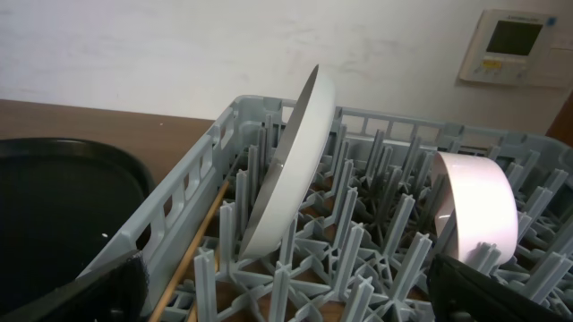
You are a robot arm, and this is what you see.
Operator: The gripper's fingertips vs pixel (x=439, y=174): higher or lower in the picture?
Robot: The gripper's fingertips are lower in the picture.
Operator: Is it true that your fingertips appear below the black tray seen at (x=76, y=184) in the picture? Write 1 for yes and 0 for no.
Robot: 1.
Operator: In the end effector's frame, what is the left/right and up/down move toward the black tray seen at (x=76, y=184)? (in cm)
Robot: You'd move 27.9 cm left and 11.8 cm down.
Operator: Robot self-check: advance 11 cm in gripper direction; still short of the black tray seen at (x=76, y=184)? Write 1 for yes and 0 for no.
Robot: 1
